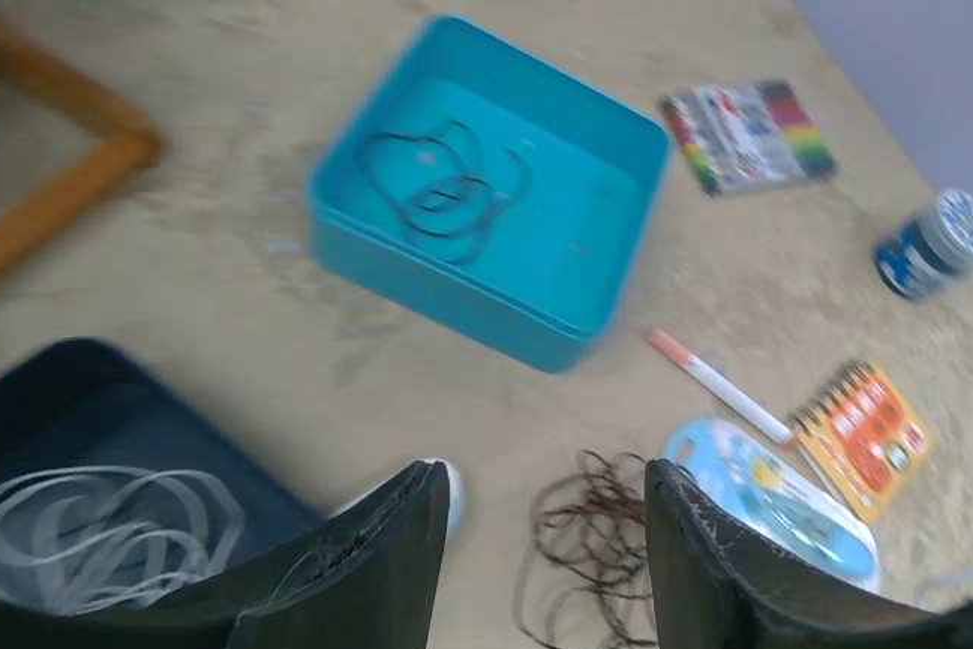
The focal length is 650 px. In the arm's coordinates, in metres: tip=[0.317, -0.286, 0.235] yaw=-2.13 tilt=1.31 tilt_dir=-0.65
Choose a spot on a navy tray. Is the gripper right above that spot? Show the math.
Navy tray: at (75, 411)
Where the gripper would land: (428, 595)
Gap right in the image ≈ -0.180 m
Gap up in the image ≈ 0.076 m
Image right, in the arm's axes = (cos(yaw), sin(yaw)) = (cos(-2.13), sin(-2.13)) = (-0.531, -0.848)
Image up, in the arm's axes = (-sin(yaw), cos(yaw)) = (0.848, -0.531)
Move = gap right × image right + gap up × image up = -0.180 × (-0.531, -0.848) + 0.076 × (0.848, -0.531) = (0.160, 0.112) m
Target = tip + move = (0.317, -0.286) + (0.160, 0.112) = (0.477, -0.174) m
Length of the move = √(0.160² + 0.112²) = 0.195 m
Lined up (within 0.02 m)? 0.195 ≥ 0.02, so no
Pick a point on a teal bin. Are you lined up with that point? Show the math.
Teal bin: at (486, 179)
Where the gripper would land: (428, 595)
Gap right in the image ≈ 0.010 m
Gap up in the image ≈ 0.274 m
Image right, in the arm's axes = (cos(yaw), sin(yaw)) = (cos(-2.13), sin(-2.13)) = (-0.531, -0.848)
Image up, in the arm's axes = (-sin(yaw), cos(yaw)) = (0.848, -0.531)
Move = gap right × image right + gap up × image up = 0.010 × (-0.531, -0.848) + 0.274 × (0.848, -0.531) = (0.227, -0.154) m
Target = tip + move = (0.317, -0.286) + (0.227, -0.154) = (0.544, -0.440) m
Length of the move = √(0.227² + (-0.154)²) = 0.274 m
Lined up (within 0.02 m)? 0.274 ≥ 0.02, so no
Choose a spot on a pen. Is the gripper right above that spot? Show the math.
Pen: at (693, 366)
Where the gripper would land: (428, 595)
Gap right in the image ≈ 0.160 m
Gap up in the image ≈ 0.152 m
Image right, in the arm's axes = (cos(yaw), sin(yaw)) = (cos(-2.13), sin(-2.13)) = (-0.531, -0.848)
Image up, in the arm's axes = (-sin(yaw), cos(yaw)) = (0.848, -0.531)
Move = gap right × image right + gap up × image up = 0.160 × (-0.531, -0.848) + 0.152 × (0.848, -0.531) = (0.044, -0.216) m
Target = tip + move = (0.317, -0.286) + (0.044, -0.216) = (0.361, -0.502) m
Length of the move = √(0.044² + (-0.216)²) = 0.220 m
Lined up (within 0.02 m)? 0.220 ≥ 0.02, so no
